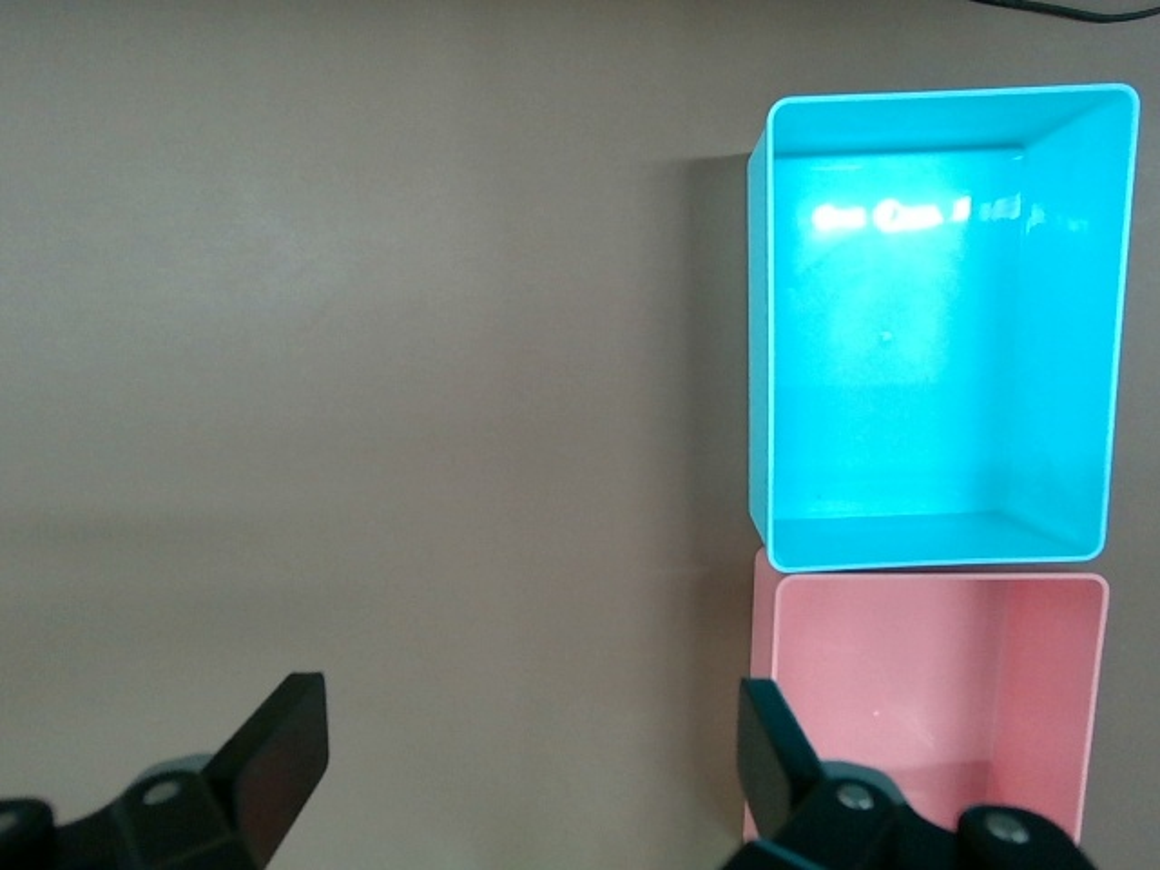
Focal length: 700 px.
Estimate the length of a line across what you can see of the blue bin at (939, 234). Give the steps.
Actual size ≈ 31.7 cm
Opposite edges: (942, 94), (946, 565)
Size in the image = sqrt((946 - 942)^2 + (565 - 94)^2) = 471 px
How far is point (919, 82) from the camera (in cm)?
53.9
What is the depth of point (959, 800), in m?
0.627
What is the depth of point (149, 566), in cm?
60.1
